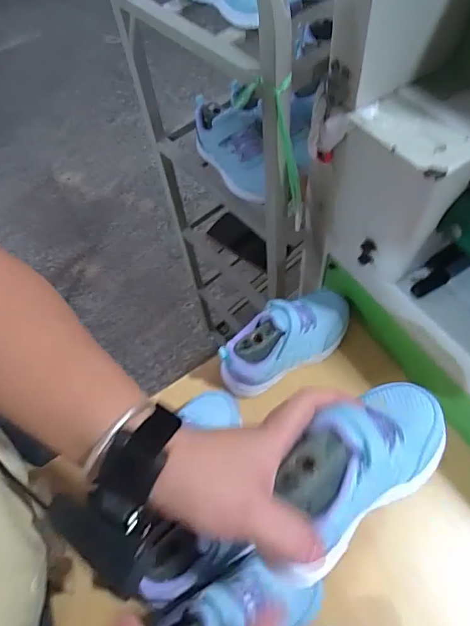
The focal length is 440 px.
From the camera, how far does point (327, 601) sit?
0.489m

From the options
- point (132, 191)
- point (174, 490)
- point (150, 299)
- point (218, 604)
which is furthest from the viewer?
point (132, 191)

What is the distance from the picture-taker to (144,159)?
6.107 feet

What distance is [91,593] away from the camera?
503 millimetres

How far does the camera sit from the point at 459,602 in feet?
1.568

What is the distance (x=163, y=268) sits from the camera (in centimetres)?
159.9

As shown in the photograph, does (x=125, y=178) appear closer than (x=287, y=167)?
No

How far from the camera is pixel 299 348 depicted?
21.75 inches

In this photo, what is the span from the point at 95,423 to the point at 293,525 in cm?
14.2

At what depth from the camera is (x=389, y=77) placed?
0.392 metres

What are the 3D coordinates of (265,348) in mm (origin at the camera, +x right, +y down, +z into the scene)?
(34, 35, 529)

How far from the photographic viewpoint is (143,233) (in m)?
1.675

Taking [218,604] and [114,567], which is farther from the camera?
[218,604]

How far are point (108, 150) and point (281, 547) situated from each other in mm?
1989

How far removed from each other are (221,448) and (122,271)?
4.551 feet

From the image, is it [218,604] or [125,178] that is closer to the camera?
[218,604]

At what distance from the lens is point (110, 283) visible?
1.605 m

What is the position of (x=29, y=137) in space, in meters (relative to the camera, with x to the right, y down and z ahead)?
(-0.990, -0.844, 1.984)

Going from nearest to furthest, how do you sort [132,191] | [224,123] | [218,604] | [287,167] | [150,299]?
1. [218,604]
2. [287,167]
3. [224,123]
4. [150,299]
5. [132,191]

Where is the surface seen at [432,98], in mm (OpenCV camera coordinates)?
(188, -205, 389)

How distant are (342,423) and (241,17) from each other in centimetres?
39.4

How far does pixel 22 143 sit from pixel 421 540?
85.93 inches

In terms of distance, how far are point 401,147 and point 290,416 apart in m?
0.237
